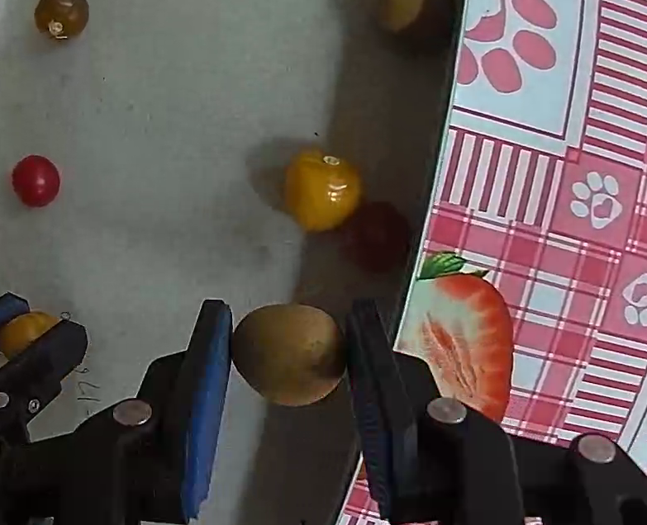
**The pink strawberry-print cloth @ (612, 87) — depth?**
148 millimeters

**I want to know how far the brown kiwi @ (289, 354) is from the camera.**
111 millimeters

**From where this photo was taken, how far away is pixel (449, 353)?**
169 millimeters

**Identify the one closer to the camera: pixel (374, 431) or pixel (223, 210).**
pixel (374, 431)

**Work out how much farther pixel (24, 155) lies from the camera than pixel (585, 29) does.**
41 millimeters

